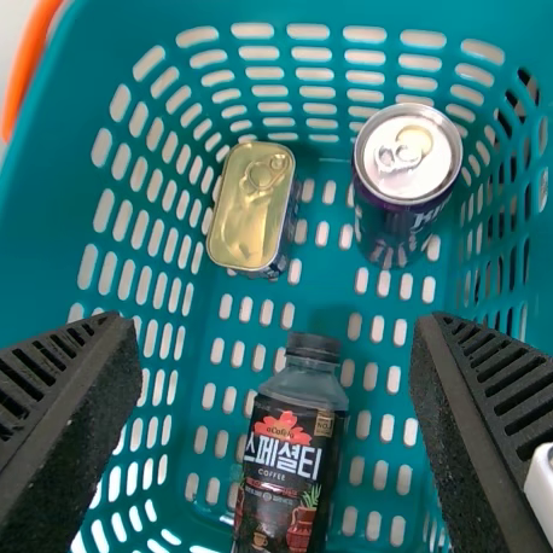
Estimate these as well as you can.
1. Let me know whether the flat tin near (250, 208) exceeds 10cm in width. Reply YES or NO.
NO
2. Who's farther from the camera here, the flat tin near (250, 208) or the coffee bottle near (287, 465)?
Farther: the flat tin
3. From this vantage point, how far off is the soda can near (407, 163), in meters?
Depth: 0.242m.
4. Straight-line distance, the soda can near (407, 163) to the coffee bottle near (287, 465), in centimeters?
It's about 19.9cm.
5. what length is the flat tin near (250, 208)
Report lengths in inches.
I'd say 4.2in.
